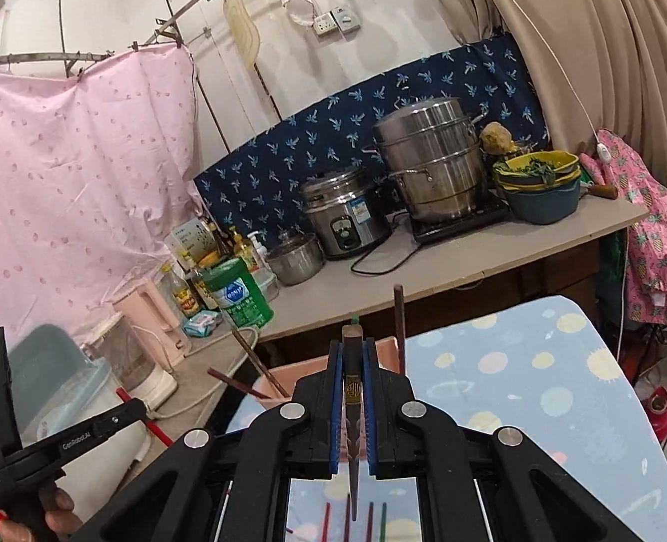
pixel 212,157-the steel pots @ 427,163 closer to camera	steel pots @ 427,163
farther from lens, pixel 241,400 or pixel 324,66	pixel 324,66
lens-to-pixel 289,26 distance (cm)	100.3
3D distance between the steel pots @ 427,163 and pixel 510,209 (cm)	30.5
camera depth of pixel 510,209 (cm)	79.4
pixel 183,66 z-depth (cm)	105.9
